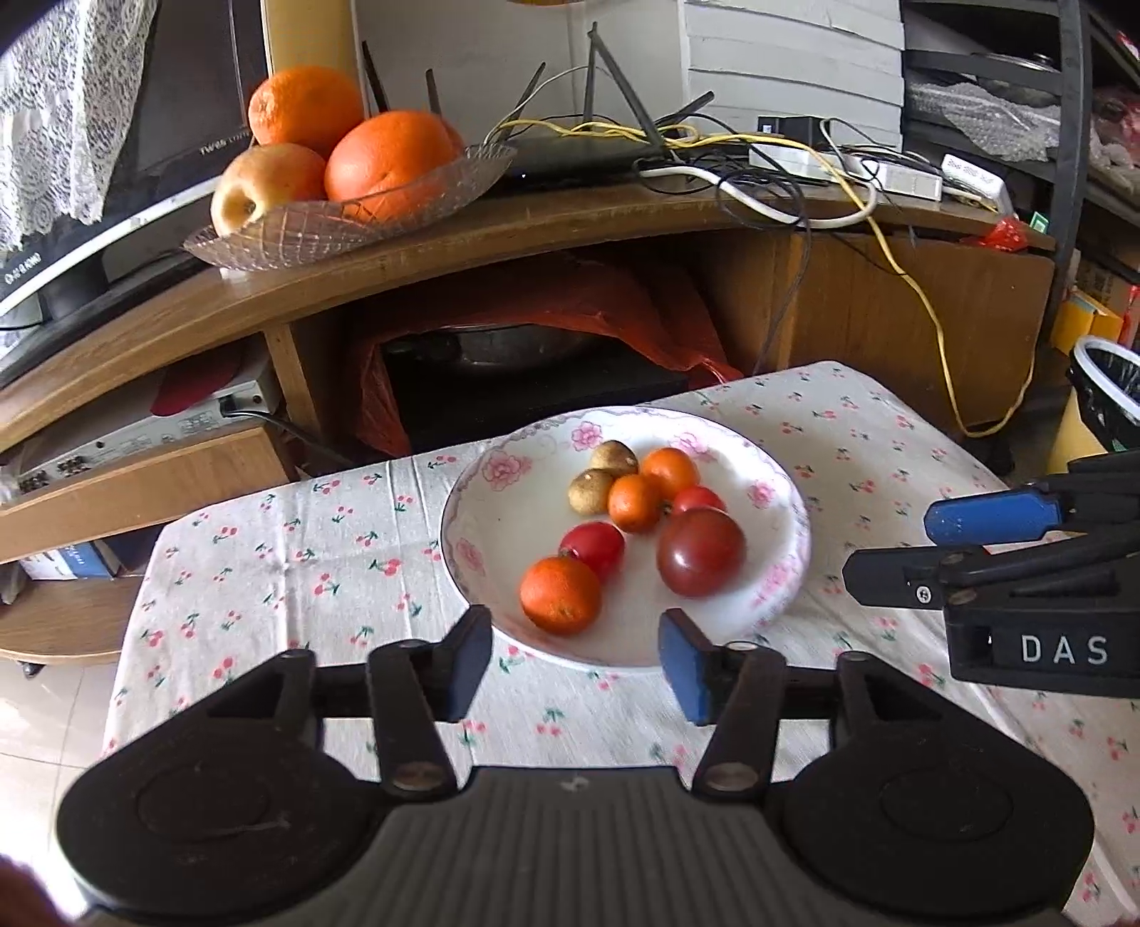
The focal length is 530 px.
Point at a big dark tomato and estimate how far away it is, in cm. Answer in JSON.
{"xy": [700, 551], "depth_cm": 23.0}
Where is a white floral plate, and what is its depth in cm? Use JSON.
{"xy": [492, 500], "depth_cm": 29.2}
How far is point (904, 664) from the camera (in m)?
0.21
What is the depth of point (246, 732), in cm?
6.0
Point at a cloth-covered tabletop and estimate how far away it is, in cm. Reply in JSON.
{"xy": [286, 571], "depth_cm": 27.5}
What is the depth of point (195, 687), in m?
0.21
